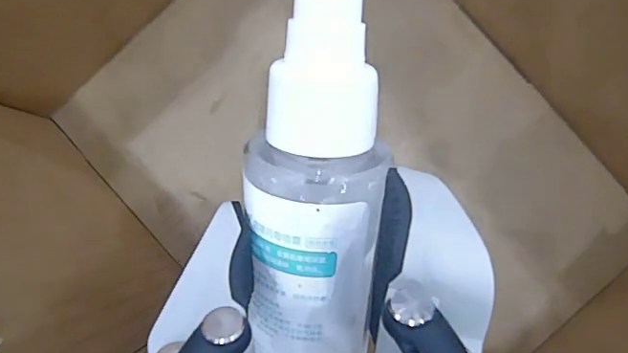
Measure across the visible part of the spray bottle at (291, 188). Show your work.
Actual size ≈ 3.3 cm
Edge pixels: (243, 182), (382, 200)
Size in the image = √((382 − 243)² + (200 − 182)²) = 140 px
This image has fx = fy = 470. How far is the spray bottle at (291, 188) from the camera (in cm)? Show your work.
Depth = focal length × actual size ÷ size in the image = 470 × 3.3 ÷ 140 = 11.1 cm
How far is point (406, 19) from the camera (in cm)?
26.5
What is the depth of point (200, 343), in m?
0.09
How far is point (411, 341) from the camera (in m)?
0.08
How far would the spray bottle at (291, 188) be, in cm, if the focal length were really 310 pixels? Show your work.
Depth = focal length × actual size ÷ size in the image = 310 × 3.3 ÷ 140 = 7.3 cm
